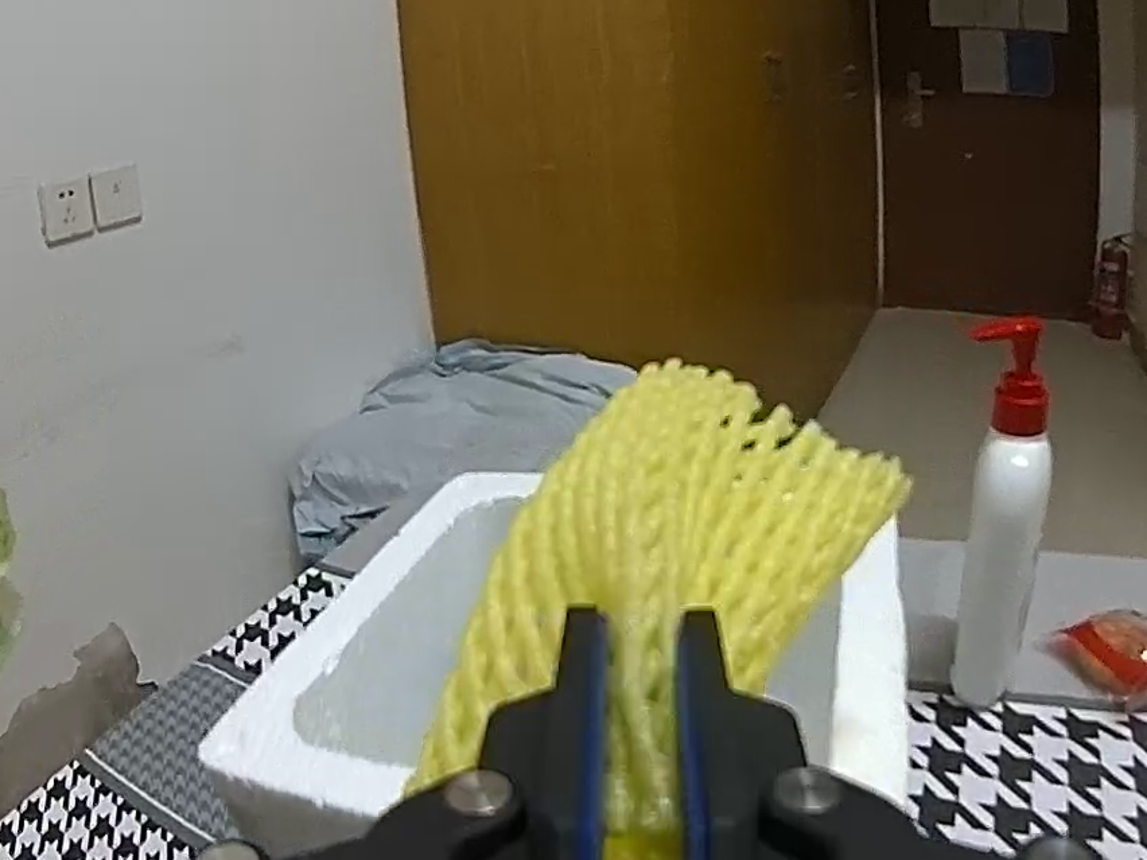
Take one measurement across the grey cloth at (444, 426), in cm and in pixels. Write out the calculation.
Real span ≈ 63.0 cm
Endpoints: (291, 488), (606, 362)
Span in the image = √((606 - 291)² + (488 - 362)²) = 339 px
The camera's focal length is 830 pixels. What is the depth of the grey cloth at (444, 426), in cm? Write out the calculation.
Depth = focal length × real span / span in the image = 830 × 63.0 / 339 = 154.2 cm
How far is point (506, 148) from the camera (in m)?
1.542
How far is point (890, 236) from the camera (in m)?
3.757
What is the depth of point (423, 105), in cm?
157.5
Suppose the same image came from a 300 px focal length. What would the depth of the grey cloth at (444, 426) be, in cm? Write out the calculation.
Depth = focal length × real span / span in the image = 300 × 63.0 / 339 = 55.8 cm
